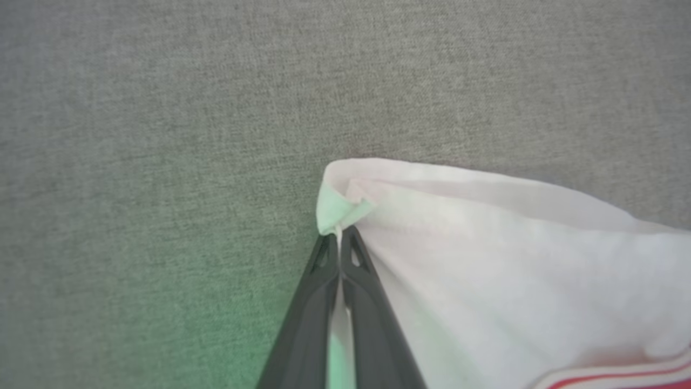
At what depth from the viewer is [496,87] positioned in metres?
0.107

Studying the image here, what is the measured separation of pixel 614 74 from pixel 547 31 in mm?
37

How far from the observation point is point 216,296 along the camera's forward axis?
3.90 inches

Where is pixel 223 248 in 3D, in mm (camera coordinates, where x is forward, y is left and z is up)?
(99, 45, -23)

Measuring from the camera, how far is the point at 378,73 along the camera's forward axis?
103 mm

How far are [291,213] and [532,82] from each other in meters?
0.113

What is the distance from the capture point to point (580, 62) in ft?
0.359

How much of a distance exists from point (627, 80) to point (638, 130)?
0.075 ft

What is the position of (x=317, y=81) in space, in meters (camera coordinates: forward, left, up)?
(0.101, 0.010, 0.040)

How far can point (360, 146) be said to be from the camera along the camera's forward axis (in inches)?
4.09

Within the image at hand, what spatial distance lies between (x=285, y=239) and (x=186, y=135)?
0.174 feet

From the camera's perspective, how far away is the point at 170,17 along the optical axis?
96 millimetres

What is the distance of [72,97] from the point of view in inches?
3.61

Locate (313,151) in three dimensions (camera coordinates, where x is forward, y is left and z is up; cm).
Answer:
(10.2, 1.2, 1.4)

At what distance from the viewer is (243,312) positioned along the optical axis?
0.328 ft

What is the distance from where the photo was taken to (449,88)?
0.106 m

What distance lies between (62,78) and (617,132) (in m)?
0.226

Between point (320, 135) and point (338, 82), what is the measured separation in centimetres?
2.2
